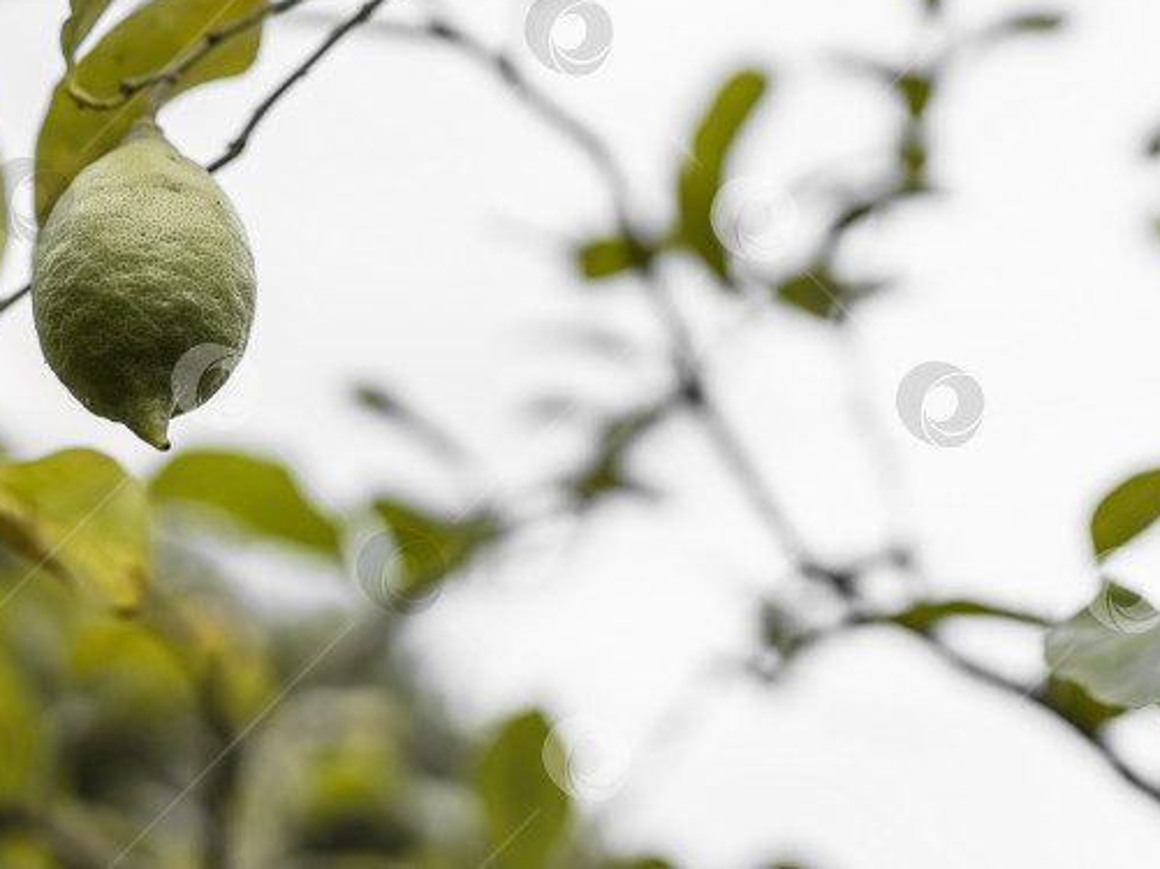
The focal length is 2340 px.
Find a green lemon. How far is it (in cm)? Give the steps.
Location: (144, 286)
Endpoints: (144, 121), (144, 439)
Size in the image = 439 - 121 = 318 px
Physical size ≈ 6.3 cm
Distance from the camera = focal length · physical size / size in the image = 2340 · 6.3 / 318 = 46.4 cm
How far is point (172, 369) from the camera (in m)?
0.47
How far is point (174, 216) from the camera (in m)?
0.46
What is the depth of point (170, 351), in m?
0.46
